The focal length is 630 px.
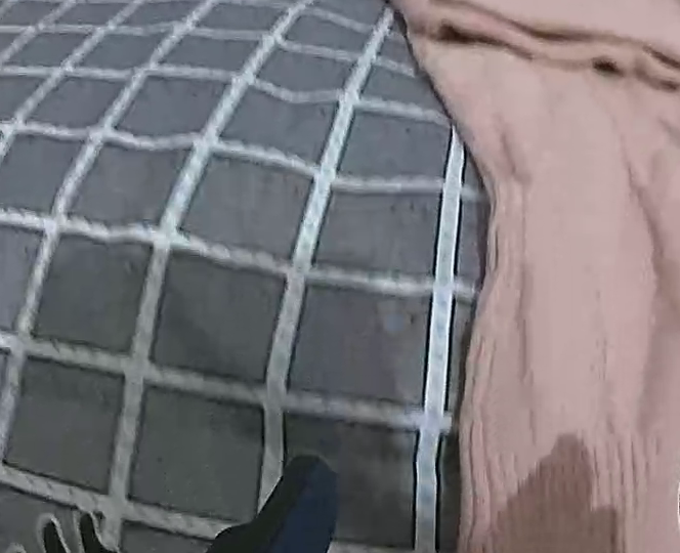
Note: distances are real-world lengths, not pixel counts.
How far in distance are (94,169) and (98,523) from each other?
0.367ft

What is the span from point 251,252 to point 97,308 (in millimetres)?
50

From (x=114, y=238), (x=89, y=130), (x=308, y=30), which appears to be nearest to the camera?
(x=114, y=238)

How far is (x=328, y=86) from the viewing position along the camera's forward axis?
0.781 ft

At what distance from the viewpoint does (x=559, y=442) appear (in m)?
0.145

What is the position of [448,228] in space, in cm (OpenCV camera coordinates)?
(3.3, -1.5, 19.1)

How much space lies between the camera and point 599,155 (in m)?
0.202

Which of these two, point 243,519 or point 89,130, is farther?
point 89,130

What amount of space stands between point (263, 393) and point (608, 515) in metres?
0.095

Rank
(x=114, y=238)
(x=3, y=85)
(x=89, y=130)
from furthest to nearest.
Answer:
(x=3, y=85)
(x=89, y=130)
(x=114, y=238)

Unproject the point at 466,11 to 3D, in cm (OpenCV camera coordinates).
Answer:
(5.2, -12.1, 26.6)

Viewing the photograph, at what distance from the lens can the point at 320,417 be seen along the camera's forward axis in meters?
0.165

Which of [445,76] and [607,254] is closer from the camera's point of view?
[607,254]

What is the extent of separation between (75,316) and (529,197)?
5.56 inches

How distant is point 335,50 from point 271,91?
45mm

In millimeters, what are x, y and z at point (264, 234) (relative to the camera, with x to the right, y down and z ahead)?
(-23, -13, 190)

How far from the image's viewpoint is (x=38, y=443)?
163 millimetres

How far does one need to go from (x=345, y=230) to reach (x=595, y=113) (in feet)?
0.372

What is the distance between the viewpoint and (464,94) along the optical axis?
9.10 inches

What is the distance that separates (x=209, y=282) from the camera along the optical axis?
18.2cm

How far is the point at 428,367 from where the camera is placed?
6.62 inches

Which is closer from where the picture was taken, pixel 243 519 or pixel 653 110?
pixel 243 519

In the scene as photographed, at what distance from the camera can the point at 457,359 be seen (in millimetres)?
168
